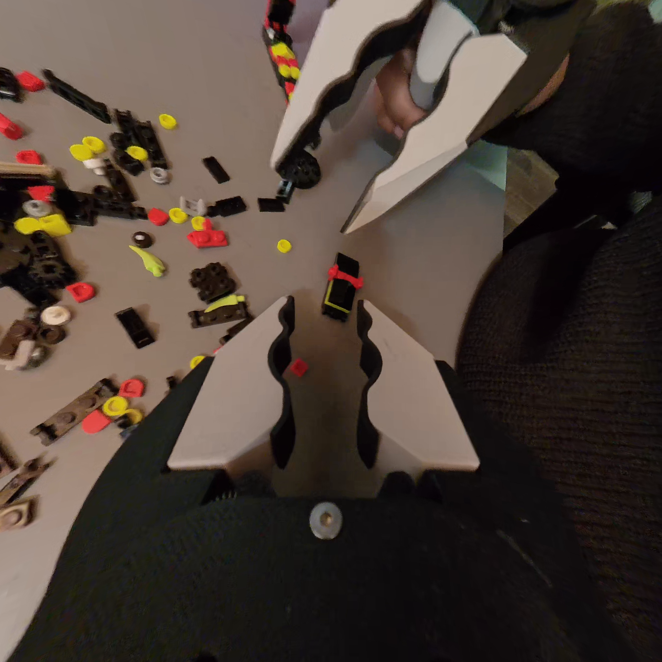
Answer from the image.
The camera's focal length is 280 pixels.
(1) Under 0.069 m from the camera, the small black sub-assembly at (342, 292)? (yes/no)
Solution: no
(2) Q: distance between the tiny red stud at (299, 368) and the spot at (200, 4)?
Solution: about 0.263 m
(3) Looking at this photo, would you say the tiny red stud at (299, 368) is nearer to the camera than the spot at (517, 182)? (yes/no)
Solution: yes
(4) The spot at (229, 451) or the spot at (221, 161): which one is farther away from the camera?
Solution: the spot at (221, 161)
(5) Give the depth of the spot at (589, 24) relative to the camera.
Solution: about 0.185 m
